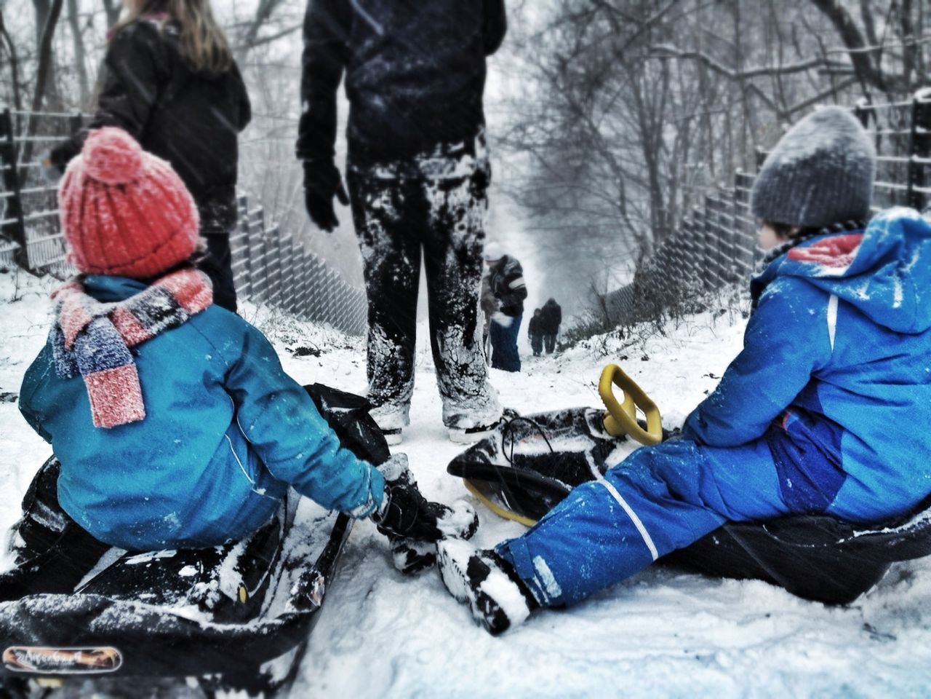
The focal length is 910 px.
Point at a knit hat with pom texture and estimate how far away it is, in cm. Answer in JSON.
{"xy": [126, 209], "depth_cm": 141.2}
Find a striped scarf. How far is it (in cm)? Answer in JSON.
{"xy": [115, 333], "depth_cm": 145.2}
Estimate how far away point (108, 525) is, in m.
1.564
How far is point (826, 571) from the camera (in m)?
1.614
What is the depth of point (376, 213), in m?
1.972
